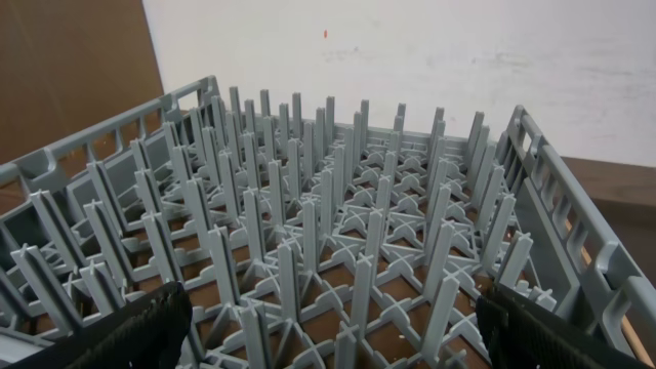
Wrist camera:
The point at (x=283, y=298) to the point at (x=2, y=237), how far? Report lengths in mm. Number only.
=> 243
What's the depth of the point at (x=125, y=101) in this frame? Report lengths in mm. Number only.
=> 587
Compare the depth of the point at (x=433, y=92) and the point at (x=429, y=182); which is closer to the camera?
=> point at (x=429, y=182)
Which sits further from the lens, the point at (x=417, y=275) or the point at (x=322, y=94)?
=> point at (x=322, y=94)
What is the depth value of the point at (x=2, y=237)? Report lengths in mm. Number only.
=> 274
